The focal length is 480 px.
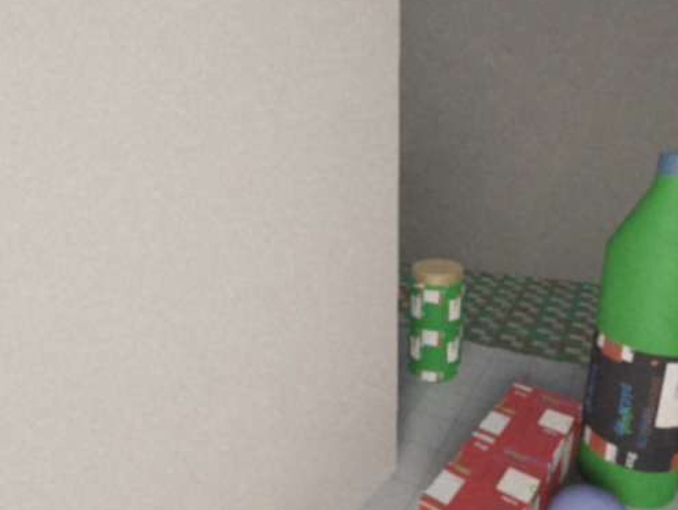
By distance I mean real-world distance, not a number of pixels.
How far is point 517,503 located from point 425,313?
0.889 feet

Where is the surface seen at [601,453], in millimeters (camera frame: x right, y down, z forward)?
(241, 182, 431)

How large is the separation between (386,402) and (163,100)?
0.327 metres

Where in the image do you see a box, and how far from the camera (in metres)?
(497, 490), 0.366 metres

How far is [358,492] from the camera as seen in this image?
0.434 m

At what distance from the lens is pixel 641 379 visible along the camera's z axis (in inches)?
15.33

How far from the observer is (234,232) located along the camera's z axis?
276 mm

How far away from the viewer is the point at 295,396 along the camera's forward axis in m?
0.343

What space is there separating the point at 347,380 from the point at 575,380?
388mm

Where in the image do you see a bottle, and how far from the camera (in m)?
(651,339), 0.377 m

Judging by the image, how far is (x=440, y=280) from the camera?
58.2 centimetres

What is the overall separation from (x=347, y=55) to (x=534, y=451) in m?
0.352

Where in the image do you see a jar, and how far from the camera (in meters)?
[436, 320], 0.595 meters

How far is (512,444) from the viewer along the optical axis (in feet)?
1.355

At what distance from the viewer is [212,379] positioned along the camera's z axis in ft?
0.927

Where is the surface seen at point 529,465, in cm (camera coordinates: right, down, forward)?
(15.7, 17.3, 38.9)

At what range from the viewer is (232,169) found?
26.8cm
